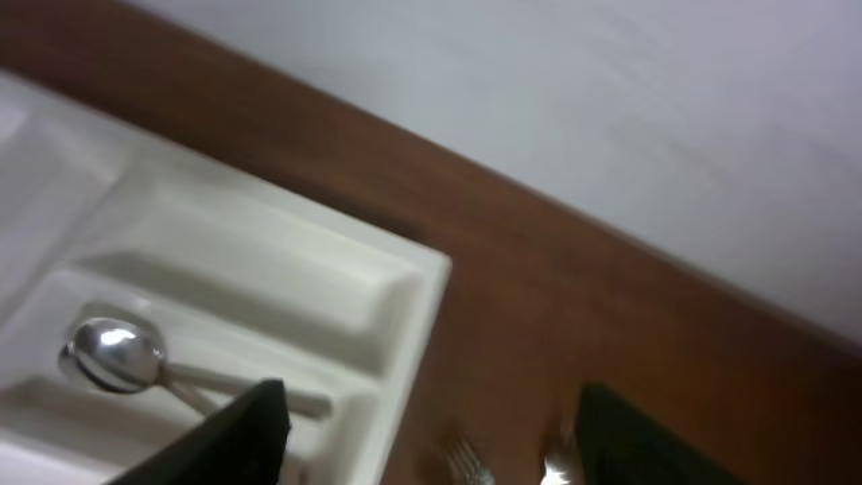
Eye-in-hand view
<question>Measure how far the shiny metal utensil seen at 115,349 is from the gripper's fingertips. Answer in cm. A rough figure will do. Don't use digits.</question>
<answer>Thirty-one centimetres</answer>
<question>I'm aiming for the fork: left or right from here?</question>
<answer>Right</answer>
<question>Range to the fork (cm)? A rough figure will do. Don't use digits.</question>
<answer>Thirty-six centimetres</answer>
